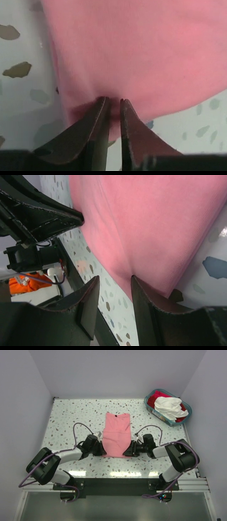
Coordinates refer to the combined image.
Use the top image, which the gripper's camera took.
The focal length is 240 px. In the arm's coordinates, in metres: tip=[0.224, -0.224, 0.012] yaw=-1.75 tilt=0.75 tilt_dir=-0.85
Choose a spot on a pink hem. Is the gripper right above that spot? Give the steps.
Pink hem: pixel (160, 10)
Going straight down, the gripper lands at: (111, 101)
Error right in the image ≈ 0.035 m
Error up in the image ≈ 0.054 m
Image right, in the arm's axes = (cos(yaw), sin(yaw)) = (cos(-1.75), sin(-1.75)) = (-0.178, -0.984)
Image up, in the arm's axes = (-sin(yaw), cos(yaw)) = (0.984, -0.178)
Move = error right · image right + error up · image up = 0.035 · (-0.178, -0.984) + 0.054 · (0.984, -0.178) = (0.047, -0.044) m
Target = tip + move = (0.224, -0.224) + (0.047, -0.044) = (0.271, -0.268) m
Distance to move = √(0.047² + (-0.044)²) = 0.064 m
Lined up (within 0.02 m)? 0.064 ≥ 0.02, so no
